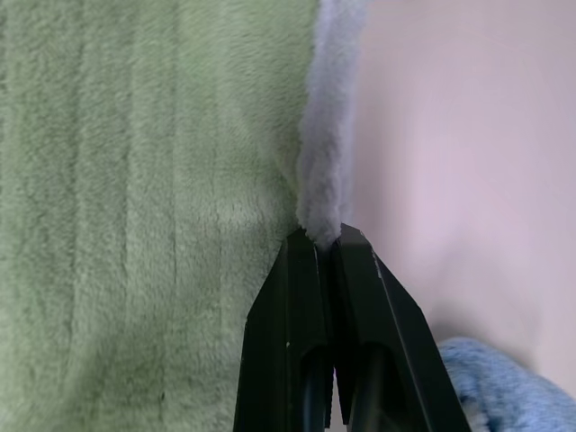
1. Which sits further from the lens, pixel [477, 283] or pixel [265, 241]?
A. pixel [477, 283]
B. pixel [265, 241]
A
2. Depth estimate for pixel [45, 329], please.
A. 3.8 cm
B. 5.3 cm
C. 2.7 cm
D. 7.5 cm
D
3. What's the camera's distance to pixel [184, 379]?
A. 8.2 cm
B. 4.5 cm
A
